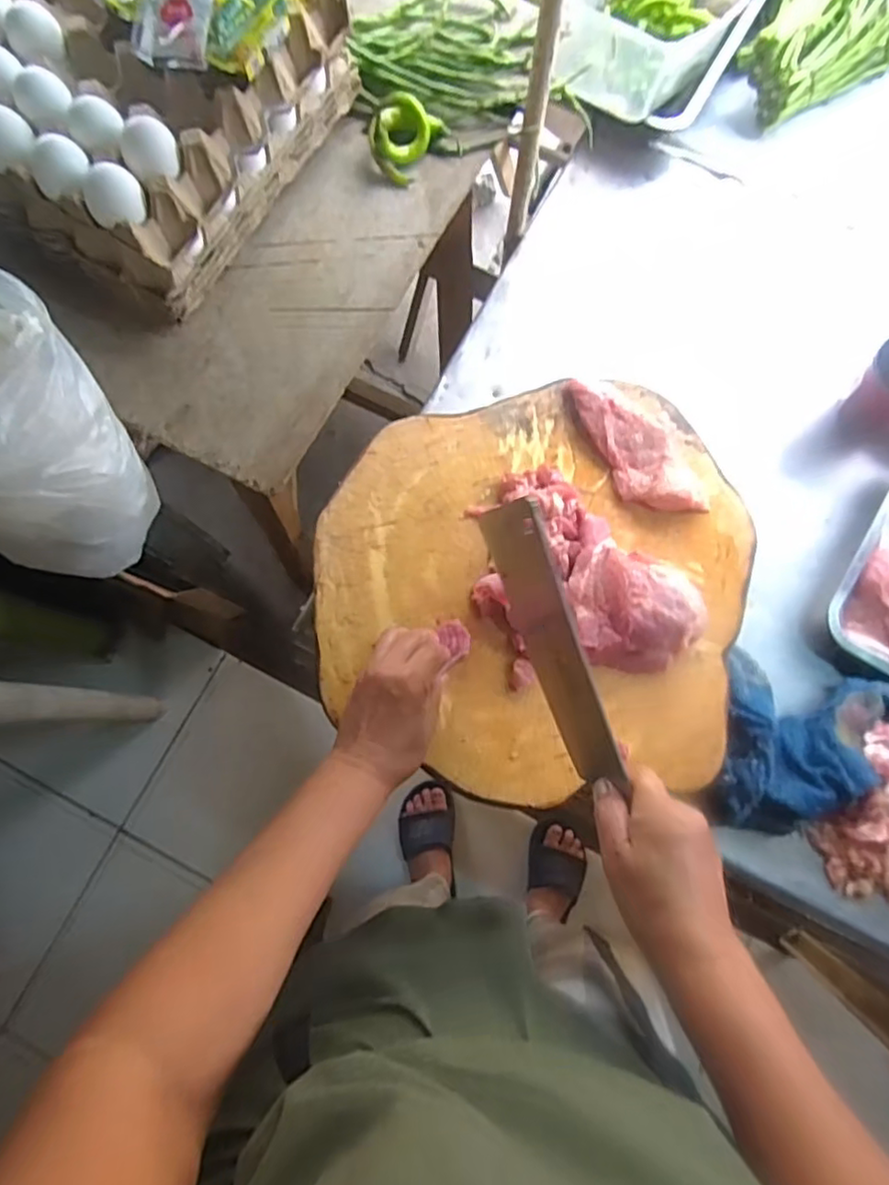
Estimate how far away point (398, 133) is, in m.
0.589
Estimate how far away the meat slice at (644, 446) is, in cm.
60.5
